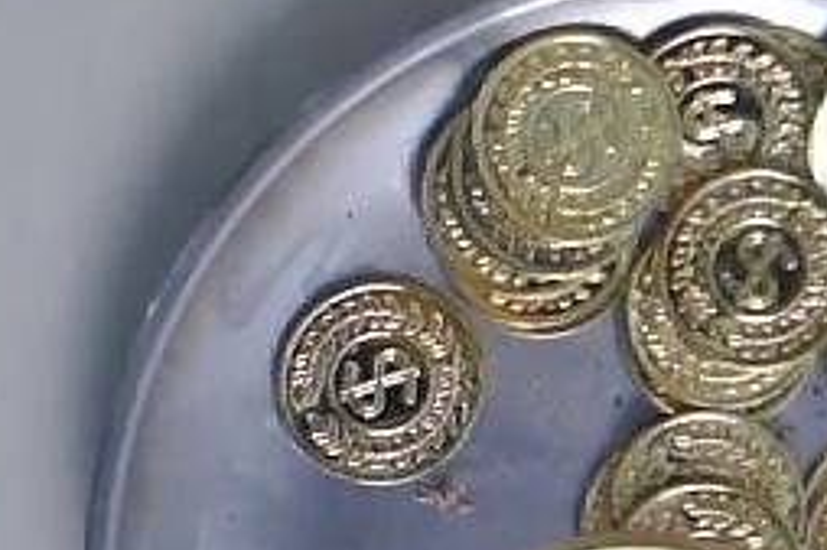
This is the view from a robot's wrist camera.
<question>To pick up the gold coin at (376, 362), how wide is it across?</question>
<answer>3.4 centimetres</answer>
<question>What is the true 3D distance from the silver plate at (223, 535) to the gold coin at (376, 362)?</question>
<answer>3.8 centimetres</answer>
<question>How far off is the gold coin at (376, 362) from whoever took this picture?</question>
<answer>26.4 centimetres</answer>
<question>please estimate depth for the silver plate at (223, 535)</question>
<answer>26.4 centimetres</answer>
